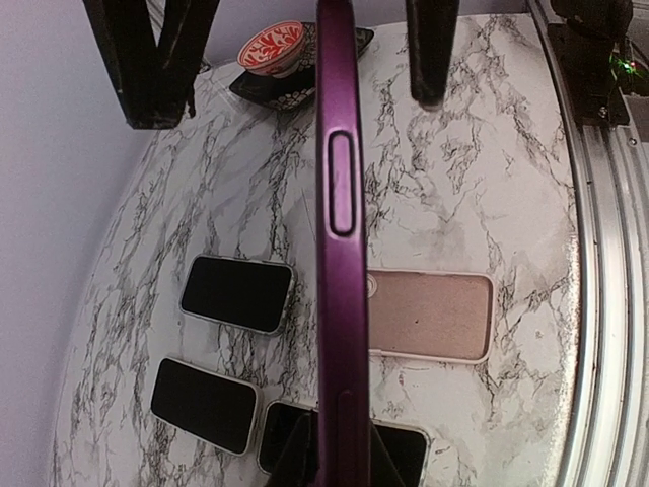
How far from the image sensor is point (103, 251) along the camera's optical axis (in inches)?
21.07

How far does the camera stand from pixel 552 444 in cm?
19.8

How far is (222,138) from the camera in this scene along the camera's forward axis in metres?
0.505

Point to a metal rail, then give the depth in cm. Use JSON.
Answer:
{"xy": [608, 304], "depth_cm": 22.0}

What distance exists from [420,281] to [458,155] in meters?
0.140

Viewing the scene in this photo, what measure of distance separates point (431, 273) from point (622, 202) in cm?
20.7

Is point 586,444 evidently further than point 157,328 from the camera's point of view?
No

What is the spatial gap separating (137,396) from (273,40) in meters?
0.578

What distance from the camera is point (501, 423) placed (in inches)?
8.74

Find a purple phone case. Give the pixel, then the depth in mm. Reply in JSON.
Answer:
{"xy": [341, 254], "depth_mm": 51}

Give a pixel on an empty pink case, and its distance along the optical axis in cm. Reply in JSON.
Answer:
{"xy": [431, 315], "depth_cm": 28.0}

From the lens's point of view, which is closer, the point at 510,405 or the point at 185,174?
the point at 510,405

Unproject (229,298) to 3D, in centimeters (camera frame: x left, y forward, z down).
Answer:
(11.0, 35.8, 5.2)

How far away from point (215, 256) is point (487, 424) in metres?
0.335

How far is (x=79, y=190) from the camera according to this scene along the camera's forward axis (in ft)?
1.681

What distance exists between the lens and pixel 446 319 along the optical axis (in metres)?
0.273

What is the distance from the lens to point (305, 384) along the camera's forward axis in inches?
11.80

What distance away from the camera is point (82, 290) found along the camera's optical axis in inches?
20.65

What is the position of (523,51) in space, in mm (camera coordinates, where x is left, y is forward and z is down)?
(-254, 349, -262)

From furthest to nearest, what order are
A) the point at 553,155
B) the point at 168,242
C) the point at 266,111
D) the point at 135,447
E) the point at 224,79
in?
the point at 224,79 → the point at 266,111 → the point at 168,242 → the point at 135,447 → the point at 553,155
